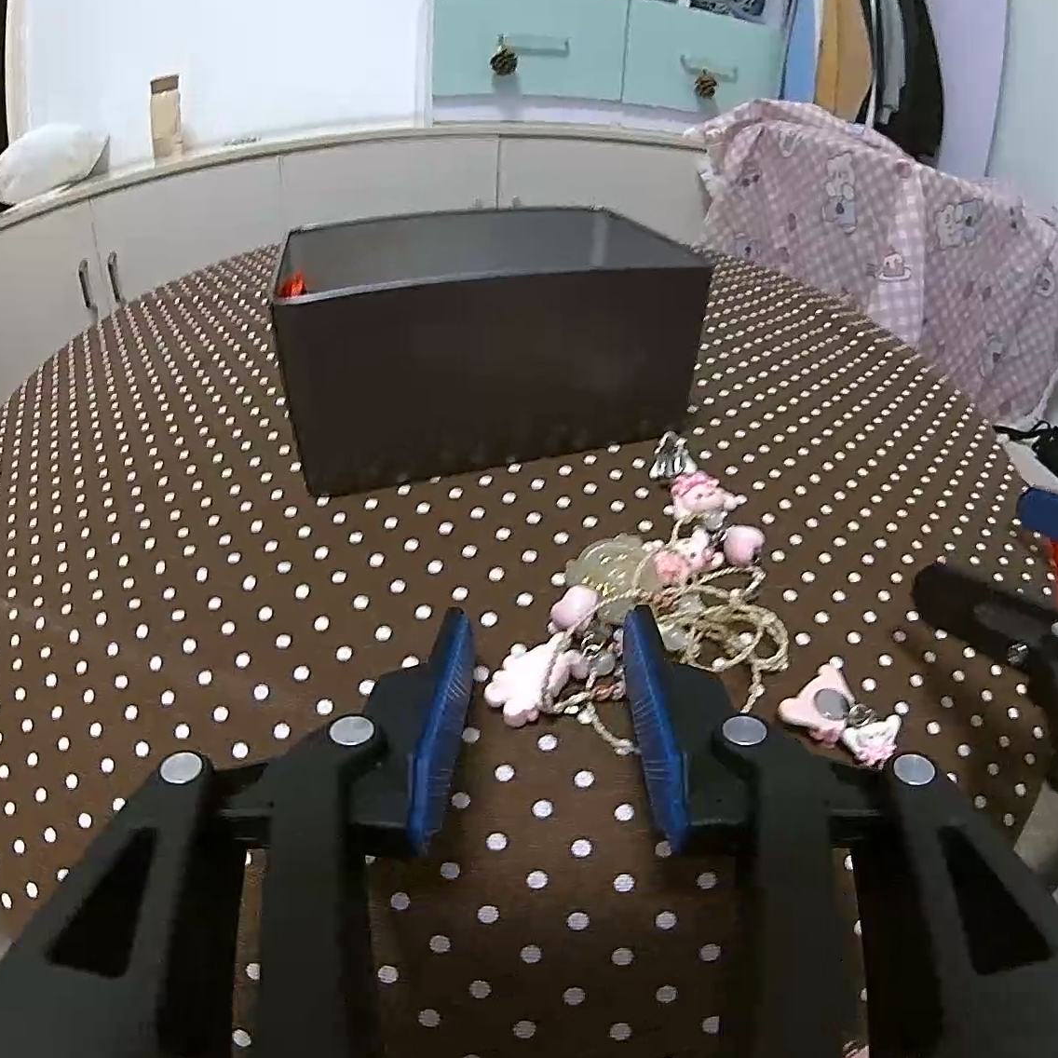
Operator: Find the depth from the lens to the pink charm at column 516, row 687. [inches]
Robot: 4.8 in.
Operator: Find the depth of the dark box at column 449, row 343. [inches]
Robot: 6.3 in.
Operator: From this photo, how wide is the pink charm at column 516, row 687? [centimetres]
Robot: 1.4 cm.
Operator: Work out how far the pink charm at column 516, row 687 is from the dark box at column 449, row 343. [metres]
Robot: 0.095 m.
